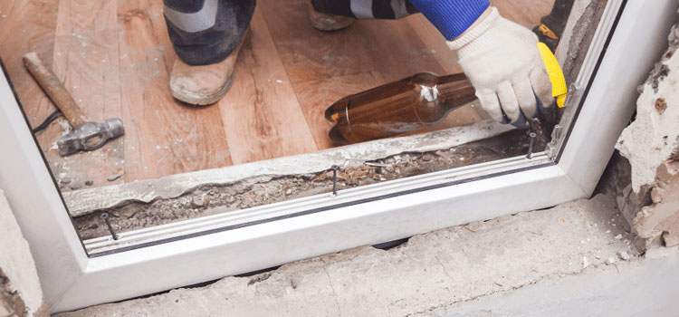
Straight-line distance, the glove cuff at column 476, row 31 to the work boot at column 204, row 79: 0.56 m.
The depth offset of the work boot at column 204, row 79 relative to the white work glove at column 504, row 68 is 0.28 m.
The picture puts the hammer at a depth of 1.38 m.
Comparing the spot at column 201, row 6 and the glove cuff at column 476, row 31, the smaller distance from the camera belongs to the glove cuff at column 476, row 31.
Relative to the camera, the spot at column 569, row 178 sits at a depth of 1.21 m.
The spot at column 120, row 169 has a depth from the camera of 1.30 m.
